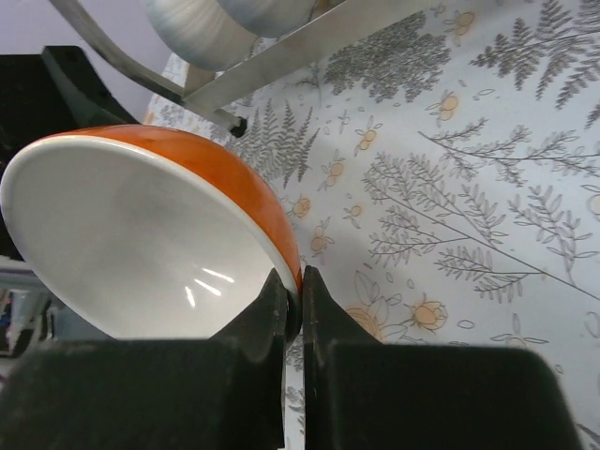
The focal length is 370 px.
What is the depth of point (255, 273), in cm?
16.8
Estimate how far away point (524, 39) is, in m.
0.210
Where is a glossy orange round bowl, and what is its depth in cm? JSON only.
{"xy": [144, 224], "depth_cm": 17.0}
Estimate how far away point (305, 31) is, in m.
0.238
